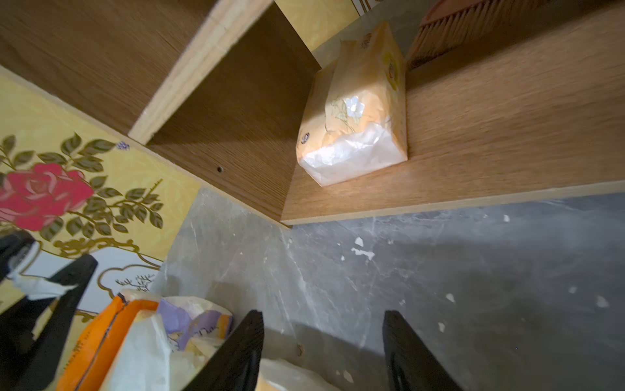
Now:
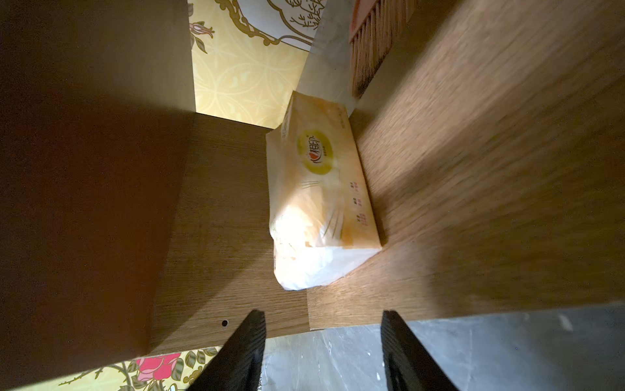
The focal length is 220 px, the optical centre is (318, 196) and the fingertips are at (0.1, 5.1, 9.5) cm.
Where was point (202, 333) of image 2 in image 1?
[199, 163]
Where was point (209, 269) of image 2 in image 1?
[222, 117]
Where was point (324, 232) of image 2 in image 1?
[388, 120]
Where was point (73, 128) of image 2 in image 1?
out of view
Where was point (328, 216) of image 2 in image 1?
[390, 114]
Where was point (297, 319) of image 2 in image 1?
[273, 207]
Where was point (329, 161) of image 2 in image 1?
[395, 84]
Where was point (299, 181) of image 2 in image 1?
[380, 79]
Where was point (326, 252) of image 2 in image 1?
[382, 134]
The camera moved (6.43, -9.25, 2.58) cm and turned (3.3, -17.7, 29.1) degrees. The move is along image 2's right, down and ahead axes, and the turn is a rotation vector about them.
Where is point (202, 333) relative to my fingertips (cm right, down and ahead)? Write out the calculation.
In image 1: (199, 163)
Lens distortion: small, but non-square pixels can throw off triangulation
Depth by eye ≈ 20.0 cm
Right of the camera ≈ -10.7 cm
Down from the camera ≈ 11.6 cm
Offset = (right, down, depth) − fingertips = (-10.7, 11.6, 20.0) − (0.1, 5.1, 9.5) = (-10.8, 6.5, 10.5) cm
Between the fingers? no
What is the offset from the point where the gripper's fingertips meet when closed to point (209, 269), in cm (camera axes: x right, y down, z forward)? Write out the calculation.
In image 1: (222, 117)
Lens distortion: small, but non-square pixels can throw off triangulation
Depth by eye ≈ 22.7 cm
Right of the camera ≈ -11.4 cm
Down from the camera ≈ 7.1 cm
Offset = (right, down, depth) − fingertips = (-11.4, 7.1, 22.7) − (0.1, 5.1, 9.5) = (-11.5, 2.0, 13.2) cm
Between the fingers? no
